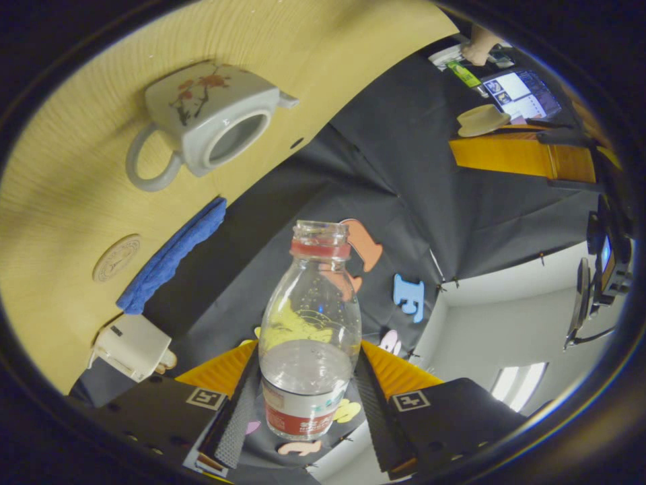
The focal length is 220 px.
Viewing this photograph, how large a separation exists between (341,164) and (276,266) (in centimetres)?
65.4

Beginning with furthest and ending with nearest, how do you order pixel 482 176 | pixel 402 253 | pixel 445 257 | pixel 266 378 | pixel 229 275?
pixel 445 257 > pixel 402 253 > pixel 482 176 > pixel 229 275 > pixel 266 378

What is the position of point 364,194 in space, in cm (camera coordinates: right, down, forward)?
(21.2, -27.7, 105.8)

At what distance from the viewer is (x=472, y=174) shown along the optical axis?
0.852 m

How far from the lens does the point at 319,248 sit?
0.368 feet

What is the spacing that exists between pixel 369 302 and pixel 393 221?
0.525m

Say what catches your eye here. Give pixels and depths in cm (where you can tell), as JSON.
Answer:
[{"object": "bottle", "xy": [311, 324], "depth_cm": 10.3}, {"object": "cowboy hat", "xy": [481, 120]}]

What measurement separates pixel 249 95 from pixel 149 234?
0.968ft

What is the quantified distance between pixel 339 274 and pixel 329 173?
0.923 metres

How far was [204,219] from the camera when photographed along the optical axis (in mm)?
412

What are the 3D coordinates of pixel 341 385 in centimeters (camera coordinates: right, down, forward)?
(1.2, 9.5, 10.1)

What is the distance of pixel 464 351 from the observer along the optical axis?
1676 mm

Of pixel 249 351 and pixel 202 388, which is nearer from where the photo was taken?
pixel 202 388

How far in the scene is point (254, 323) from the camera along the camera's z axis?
2.148 feet

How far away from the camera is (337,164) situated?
0.996m

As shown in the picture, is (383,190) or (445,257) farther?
(445,257)

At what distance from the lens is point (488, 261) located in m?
1.264

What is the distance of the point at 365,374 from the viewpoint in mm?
95
